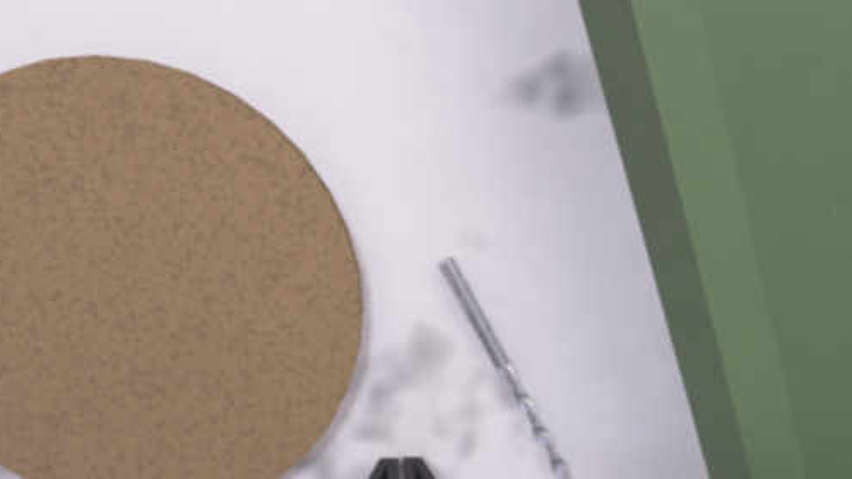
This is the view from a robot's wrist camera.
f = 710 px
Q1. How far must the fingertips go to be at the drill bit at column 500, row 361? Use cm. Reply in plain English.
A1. From the fingertips, the distance to the drill bit at column 500, row 361 comes to 3.1 centimetres.

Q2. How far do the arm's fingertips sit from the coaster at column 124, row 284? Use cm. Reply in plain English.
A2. The Euclidean distance from the gripper fingertips to the coaster at column 124, row 284 is 6.4 centimetres.

